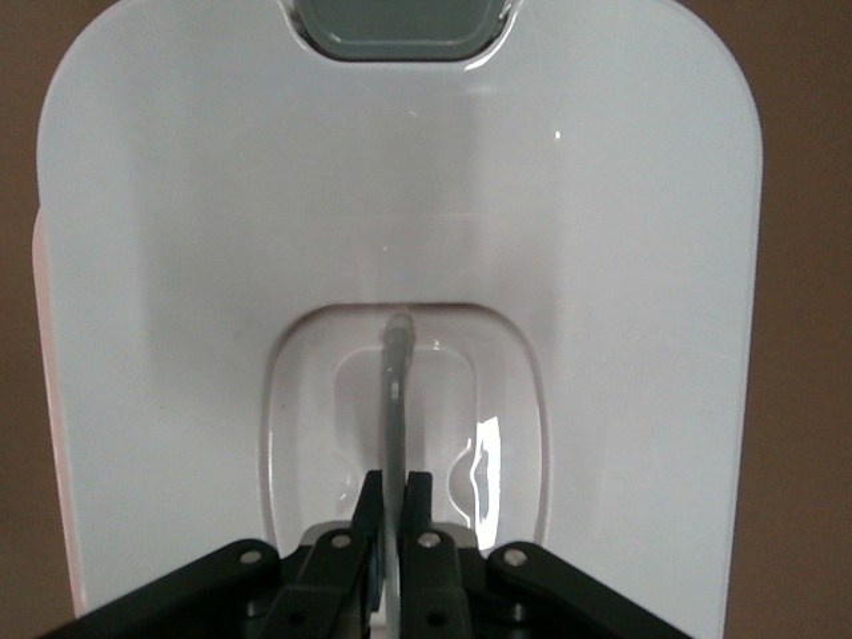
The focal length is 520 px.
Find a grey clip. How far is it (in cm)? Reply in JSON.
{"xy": [401, 24], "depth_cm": 15.3}
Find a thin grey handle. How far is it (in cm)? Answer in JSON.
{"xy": [396, 380], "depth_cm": 16.5}
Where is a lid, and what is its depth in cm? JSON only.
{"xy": [599, 266], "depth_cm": 16.8}
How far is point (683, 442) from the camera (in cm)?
17.4
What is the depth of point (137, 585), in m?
0.184
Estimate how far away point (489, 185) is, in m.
0.163
